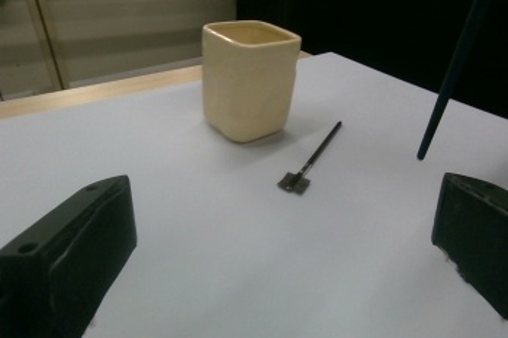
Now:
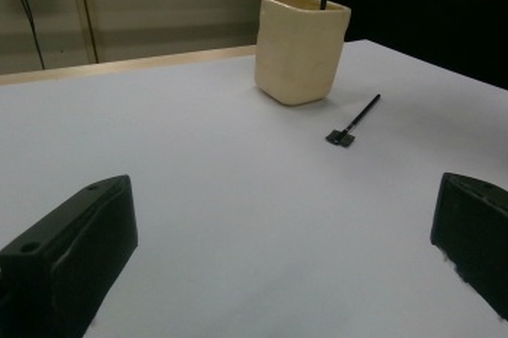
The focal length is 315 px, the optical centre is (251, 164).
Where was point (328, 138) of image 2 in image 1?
[280, 185]
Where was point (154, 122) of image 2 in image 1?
[84, 177]
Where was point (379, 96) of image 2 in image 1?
[340, 124]
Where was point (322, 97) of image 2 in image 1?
[278, 130]
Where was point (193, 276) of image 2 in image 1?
out of view
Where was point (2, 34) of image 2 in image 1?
out of view
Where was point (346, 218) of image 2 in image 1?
[293, 295]
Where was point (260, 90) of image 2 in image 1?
[210, 125]
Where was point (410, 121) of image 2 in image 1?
[371, 152]
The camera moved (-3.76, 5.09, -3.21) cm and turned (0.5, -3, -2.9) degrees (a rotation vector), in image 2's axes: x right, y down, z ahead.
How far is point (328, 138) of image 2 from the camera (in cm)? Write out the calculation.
Same point in image 1: (280, 185)
Lens distortion: small
With the camera's turn undone = (280, 185) rotated by (-0.5, 3, 2.9) degrees = (296, 190)
Disparity in y = 190 − 138 = 52 px
Pixels from centre = 190 − 164 = 26 px
Depth = (focal length × move down − pixels from centre × move ahead) ÷ disparity = (315 × 5.09 − 26 × (-3.21)) ÷ 52 = (1603.35 − (-83.46)) ÷ 52 = 1686.81 ÷ 52 = 32.4 cm
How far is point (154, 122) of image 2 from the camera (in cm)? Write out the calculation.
Same point in image 1: (84, 177)
Lens distortion: small
With the camera's turn undone = (84, 177) rotated by (-0.5, 3, 2.9) degrees = (104, 172)
Disparity in x = 104 − 154 = -50 px
Pixels from centre = 104 − 251 = -147 px
Depth = (focal length × move right − pixels from centre × move ahead) ÷ disparity = (315 × (-3.76) − (-147) × (-3.21)) ÷ (-50) = (-1184.4 − 471.87) ÷ (-50) = -1656.27 ÷ (-50) = 33.1 cm
